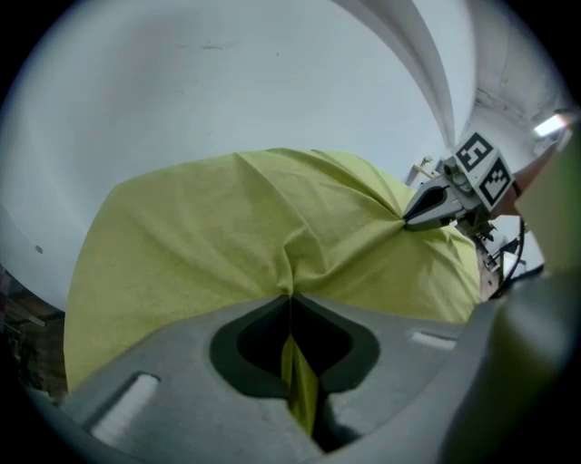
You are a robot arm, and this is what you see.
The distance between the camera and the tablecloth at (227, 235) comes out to 15 centimeters.
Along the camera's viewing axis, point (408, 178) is 133 centimeters out.
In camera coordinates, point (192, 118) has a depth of 25 centimeters.
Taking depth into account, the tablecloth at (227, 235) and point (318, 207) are 14 centimeters apart.
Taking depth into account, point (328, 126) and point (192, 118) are 47 centimeters apart.
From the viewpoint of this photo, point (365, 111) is 47 centimeters away.
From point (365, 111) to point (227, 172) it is 68 centimeters.
